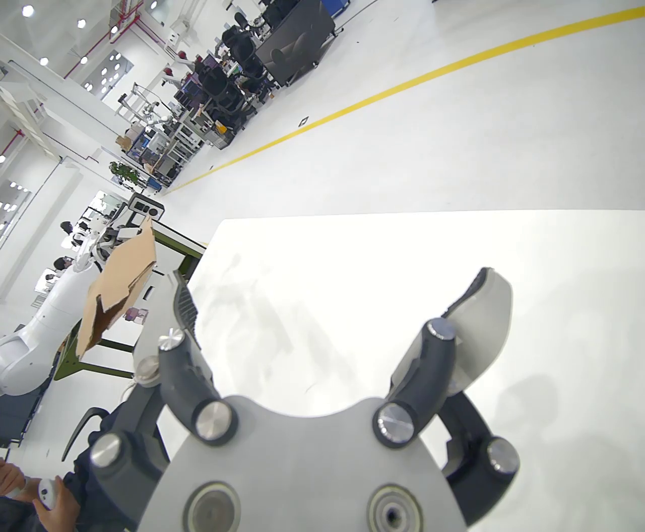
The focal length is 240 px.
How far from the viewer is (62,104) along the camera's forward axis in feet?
14.822

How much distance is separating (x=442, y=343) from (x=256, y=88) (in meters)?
4.626

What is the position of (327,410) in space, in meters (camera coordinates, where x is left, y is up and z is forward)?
(-0.016, -0.215, 0.316)

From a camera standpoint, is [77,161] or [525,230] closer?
[525,230]

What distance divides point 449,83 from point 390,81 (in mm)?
630

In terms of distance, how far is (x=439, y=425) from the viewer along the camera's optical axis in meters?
0.226

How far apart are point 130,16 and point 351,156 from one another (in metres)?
7.603

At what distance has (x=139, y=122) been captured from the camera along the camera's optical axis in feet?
16.382

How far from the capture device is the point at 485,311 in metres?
0.076

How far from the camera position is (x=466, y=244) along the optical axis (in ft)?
0.978

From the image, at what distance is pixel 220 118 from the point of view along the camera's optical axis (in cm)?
382.4

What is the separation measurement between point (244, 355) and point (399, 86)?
6.993 ft

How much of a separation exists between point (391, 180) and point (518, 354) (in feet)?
4.180

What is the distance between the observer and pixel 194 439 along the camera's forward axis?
0.178 ft

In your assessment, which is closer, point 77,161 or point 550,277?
point 550,277

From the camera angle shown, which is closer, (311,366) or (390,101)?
(311,366)

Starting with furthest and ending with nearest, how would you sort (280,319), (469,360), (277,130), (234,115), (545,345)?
1. (234,115)
2. (277,130)
3. (280,319)
4. (545,345)
5. (469,360)

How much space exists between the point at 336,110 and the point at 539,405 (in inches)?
100.51

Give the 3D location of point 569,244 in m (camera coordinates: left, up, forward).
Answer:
(-0.261, 0.008, 0.226)

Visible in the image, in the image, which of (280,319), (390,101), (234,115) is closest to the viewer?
(280,319)

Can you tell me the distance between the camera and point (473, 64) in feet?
4.541

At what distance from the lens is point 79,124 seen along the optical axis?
15.619ft

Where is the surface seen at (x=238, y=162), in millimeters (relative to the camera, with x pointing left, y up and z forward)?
(1098, 1275, 3378)
